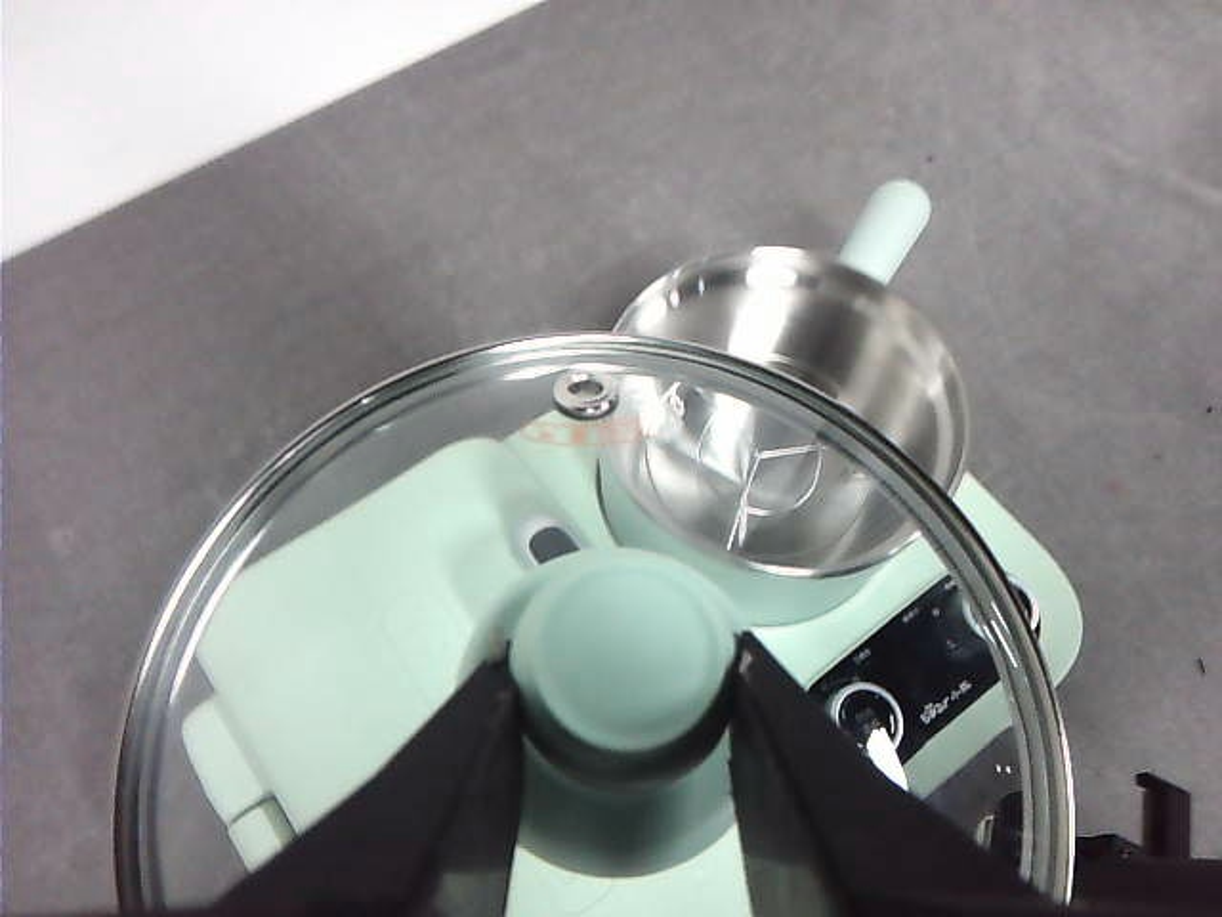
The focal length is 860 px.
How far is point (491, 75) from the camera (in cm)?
63.0
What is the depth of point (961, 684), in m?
0.40
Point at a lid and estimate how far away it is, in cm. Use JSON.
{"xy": [443, 631], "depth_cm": 36.9}
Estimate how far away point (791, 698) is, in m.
0.10
